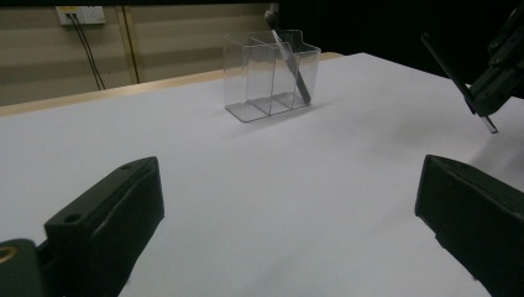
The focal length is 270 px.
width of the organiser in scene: 132 mm
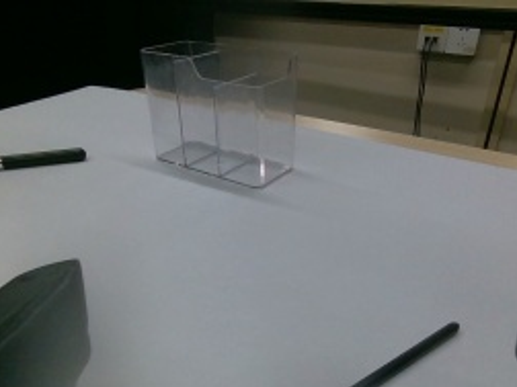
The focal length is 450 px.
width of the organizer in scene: 132 mm
